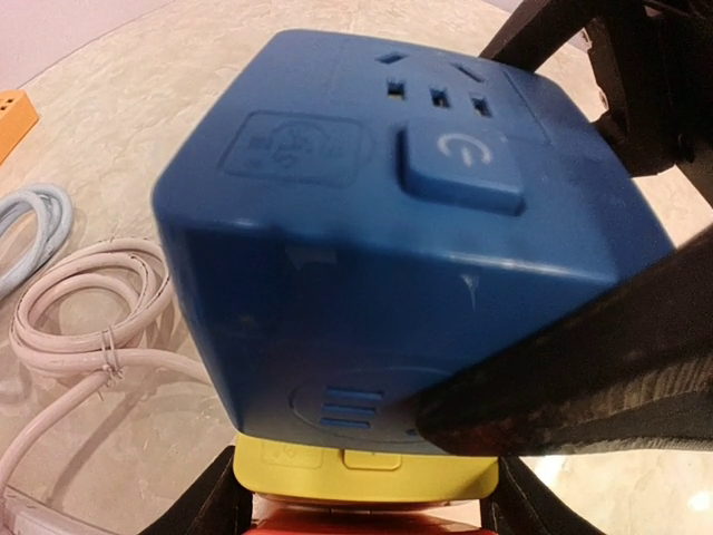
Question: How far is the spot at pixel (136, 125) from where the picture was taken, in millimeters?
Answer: 246

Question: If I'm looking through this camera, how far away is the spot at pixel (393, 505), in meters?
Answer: 0.077

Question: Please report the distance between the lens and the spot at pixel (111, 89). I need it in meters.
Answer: 0.268

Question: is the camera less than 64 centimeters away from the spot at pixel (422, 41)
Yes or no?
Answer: Yes.

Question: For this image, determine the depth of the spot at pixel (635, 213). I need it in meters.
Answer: 0.042

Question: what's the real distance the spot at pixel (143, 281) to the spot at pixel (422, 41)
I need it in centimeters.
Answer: 34.0

